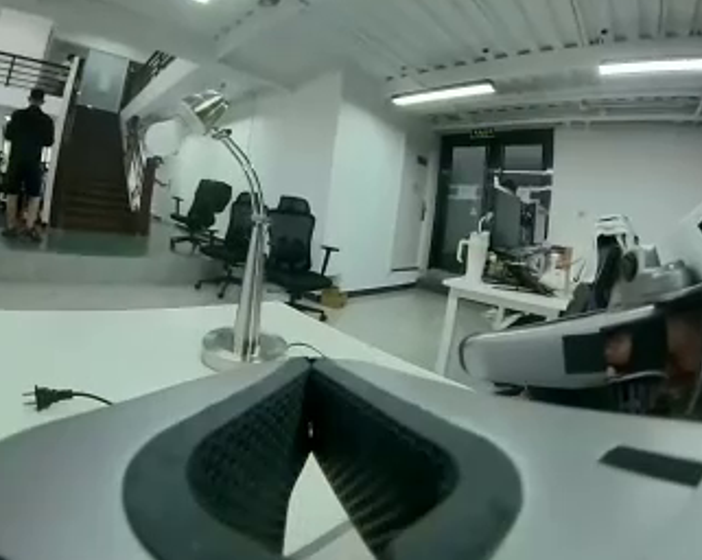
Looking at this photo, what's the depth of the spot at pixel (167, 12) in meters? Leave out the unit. 2.28
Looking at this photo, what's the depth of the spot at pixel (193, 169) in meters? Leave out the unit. 5.23
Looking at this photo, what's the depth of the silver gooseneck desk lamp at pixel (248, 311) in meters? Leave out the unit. 0.55
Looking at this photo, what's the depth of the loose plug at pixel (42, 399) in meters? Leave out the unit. 0.29
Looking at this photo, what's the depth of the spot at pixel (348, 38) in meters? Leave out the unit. 2.85
